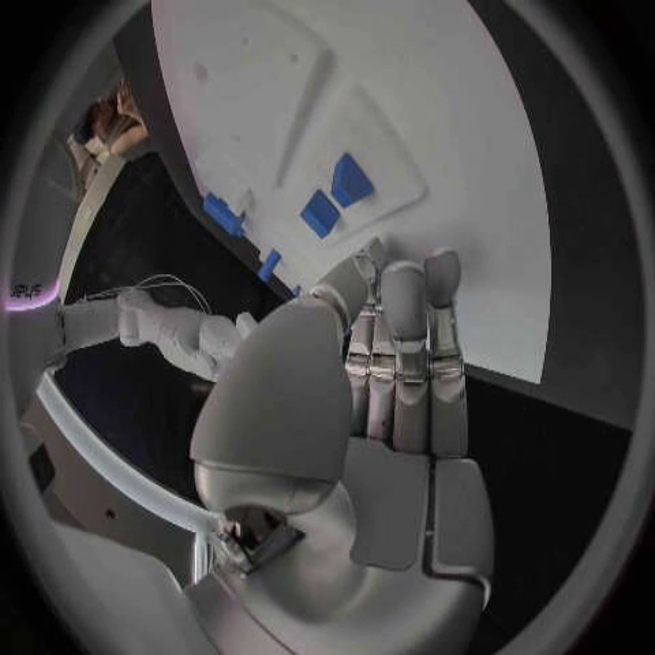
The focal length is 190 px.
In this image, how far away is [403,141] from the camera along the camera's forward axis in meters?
0.063

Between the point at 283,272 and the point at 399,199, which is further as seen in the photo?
the point at 283,272

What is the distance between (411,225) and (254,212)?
198 mm

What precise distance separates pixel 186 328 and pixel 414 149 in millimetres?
422

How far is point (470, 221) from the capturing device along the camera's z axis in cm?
7.1

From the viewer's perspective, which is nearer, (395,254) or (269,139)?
(269,139)

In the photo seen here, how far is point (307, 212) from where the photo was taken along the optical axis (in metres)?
0.108

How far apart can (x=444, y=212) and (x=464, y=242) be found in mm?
19

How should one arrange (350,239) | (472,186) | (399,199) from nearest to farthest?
(472,186)
(399,199)
(350,239)

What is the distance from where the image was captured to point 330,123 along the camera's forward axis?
68 mm

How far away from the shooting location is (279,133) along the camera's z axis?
0.085 m

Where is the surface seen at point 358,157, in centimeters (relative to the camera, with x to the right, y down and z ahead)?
(1.4, -6.7, 7.6)

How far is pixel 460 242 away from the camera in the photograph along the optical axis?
8.4 cm

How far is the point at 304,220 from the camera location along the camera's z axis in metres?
0.115

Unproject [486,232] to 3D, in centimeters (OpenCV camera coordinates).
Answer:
(7.9, -3.9, 6.8)

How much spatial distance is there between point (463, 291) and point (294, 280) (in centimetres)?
26.4

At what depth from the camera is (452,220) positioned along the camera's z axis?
7.8cm

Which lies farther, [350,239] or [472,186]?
[350,239]

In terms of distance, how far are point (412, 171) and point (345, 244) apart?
9.0cm

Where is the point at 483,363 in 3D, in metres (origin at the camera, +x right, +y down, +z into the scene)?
(0.157, 0.029, 0.149)

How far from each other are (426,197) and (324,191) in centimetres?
6.4

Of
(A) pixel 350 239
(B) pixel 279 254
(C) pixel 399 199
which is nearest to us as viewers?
(C) pixel 399 199

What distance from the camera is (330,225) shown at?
0.115 metres
